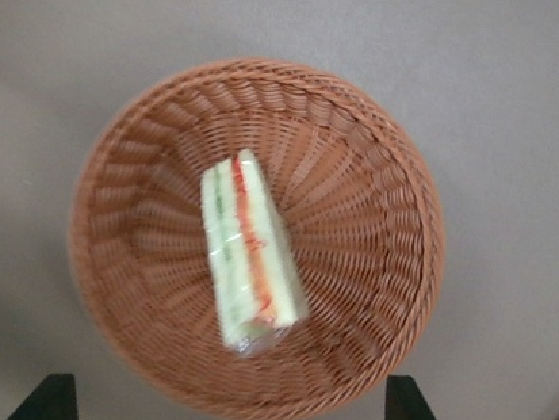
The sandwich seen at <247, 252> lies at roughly 368 millimeters from the camera.
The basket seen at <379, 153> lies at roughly 400 millimeters from the camera.
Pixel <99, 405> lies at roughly 505 millimeters from the camera.
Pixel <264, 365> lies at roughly 461 millimeters from the camera.
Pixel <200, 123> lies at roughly 435 millimeters from the camera.
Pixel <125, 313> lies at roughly 445 millimeters from the camera.
